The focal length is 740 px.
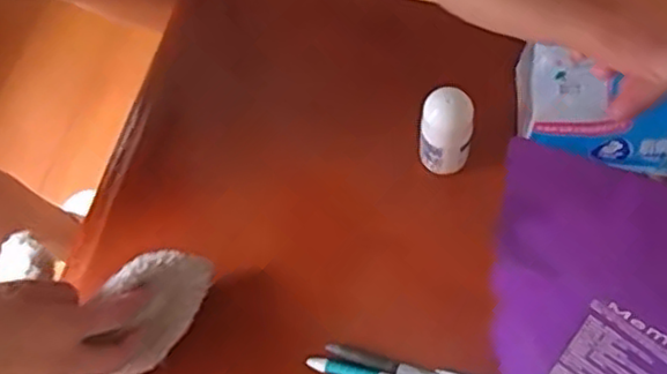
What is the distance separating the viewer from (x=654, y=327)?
0.302 m

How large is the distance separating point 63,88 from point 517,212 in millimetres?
1053

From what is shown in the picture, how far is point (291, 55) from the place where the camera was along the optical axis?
2.226 ft

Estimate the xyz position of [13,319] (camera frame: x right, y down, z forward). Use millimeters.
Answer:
(-185, 76, 476)

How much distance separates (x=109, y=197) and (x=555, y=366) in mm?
402

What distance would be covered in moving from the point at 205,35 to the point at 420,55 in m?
0.199

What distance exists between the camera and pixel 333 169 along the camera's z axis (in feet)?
2.100

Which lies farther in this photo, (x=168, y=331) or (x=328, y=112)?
(x=328, y=112)

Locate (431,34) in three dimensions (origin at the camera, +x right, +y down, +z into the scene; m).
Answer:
(0.087, -0.137, 0.651)

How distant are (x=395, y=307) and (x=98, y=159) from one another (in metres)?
0.761

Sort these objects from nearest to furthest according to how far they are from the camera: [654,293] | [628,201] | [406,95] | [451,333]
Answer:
[628,201]
[654,293]
[451,333]
[406,95]

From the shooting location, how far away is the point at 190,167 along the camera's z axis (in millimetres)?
657

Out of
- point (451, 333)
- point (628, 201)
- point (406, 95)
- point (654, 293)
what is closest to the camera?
point (628, 201)

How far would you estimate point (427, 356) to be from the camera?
22.20 inches

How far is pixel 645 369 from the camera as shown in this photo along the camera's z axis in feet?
1.163

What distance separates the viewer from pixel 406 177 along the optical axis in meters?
0.625

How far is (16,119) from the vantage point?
1.205 m

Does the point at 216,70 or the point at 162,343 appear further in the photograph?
the point at 216,70

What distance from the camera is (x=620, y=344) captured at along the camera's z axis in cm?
35.5

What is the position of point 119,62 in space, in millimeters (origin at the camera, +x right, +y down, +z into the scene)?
(-333, -199, 1228)

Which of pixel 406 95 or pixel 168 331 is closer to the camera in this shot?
pixel 168 331

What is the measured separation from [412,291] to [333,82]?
0.659ft

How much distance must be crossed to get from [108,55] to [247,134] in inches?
25.61
